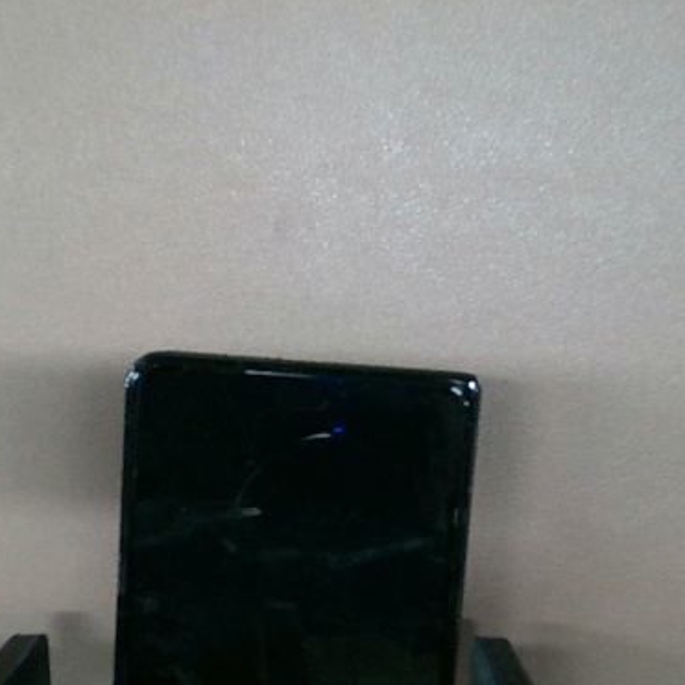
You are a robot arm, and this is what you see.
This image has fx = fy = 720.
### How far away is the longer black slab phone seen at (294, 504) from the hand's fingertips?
approx. 45 millimetres

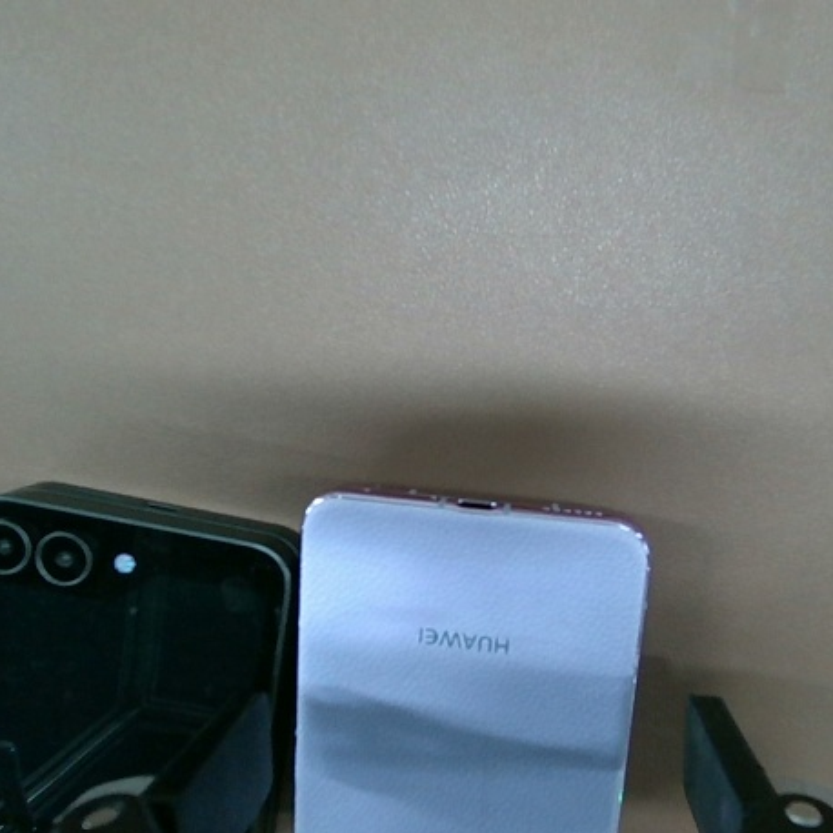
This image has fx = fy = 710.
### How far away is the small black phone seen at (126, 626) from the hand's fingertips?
approx. 81 millimetres

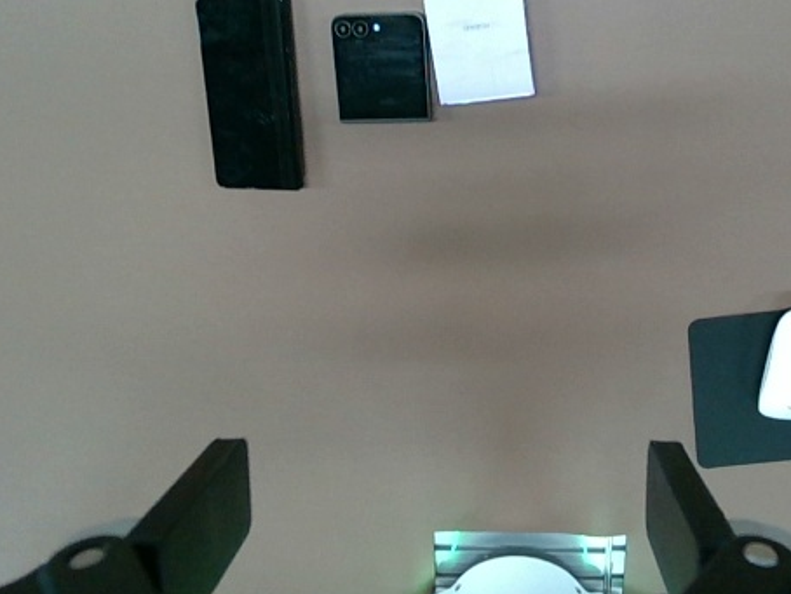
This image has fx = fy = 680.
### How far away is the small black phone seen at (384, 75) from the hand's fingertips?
approx. 396 millimetres

